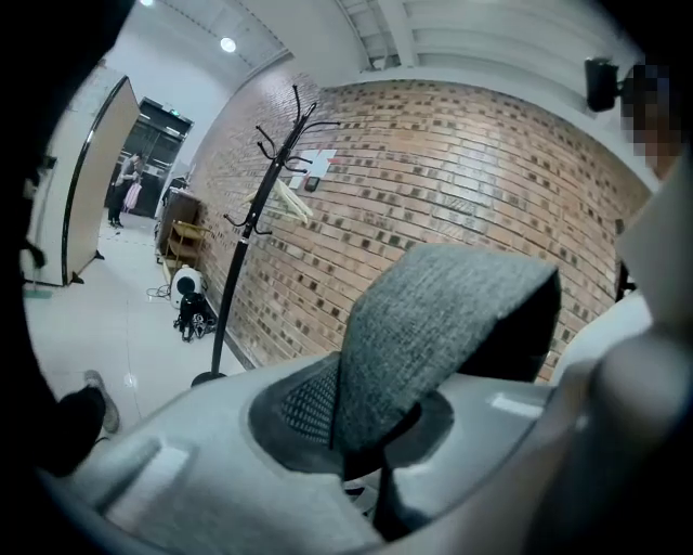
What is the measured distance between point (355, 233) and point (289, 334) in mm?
678

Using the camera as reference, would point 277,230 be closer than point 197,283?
Yes

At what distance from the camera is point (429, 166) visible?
25.41 inches

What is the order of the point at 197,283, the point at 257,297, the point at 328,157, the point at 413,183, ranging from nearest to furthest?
the point at 413,183
the point at 328,157
the point at 257,297
the point at 197,283

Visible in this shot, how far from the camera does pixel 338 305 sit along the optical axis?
30.85 inches

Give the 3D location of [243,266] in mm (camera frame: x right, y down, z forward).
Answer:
(-811, -76, 1150)

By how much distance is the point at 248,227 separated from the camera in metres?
0.632

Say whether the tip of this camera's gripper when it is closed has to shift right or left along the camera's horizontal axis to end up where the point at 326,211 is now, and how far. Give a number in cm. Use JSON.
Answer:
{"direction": "left", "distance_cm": 12.0}

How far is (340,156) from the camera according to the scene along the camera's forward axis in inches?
33.58

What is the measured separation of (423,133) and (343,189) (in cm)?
53.9

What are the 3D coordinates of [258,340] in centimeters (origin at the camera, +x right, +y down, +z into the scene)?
(-62.0, 45.6, 101.7)

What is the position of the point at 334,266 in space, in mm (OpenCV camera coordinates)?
(-64, -49, 809)

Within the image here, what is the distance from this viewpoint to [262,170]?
1.188 meters

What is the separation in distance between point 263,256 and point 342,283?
0.636 m

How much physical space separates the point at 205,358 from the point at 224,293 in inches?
31.75

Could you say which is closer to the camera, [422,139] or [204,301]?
[422,139]

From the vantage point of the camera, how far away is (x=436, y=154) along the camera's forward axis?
63.1 centimetres

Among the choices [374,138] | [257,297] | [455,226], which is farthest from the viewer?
[257,297]

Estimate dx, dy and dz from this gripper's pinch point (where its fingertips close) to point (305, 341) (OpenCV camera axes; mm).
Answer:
(-234, 311, 738)

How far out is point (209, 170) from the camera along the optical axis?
6.406ft

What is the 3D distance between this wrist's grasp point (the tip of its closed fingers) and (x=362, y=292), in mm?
632

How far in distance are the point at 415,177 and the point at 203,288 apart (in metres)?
2.100

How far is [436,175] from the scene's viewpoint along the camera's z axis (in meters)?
0.630

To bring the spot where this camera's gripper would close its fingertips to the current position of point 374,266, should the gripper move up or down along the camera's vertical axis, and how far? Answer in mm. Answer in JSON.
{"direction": "up", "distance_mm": 97}

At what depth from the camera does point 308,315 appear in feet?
2.798

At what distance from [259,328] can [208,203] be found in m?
1.962

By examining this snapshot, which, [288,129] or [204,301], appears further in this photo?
[204,301]
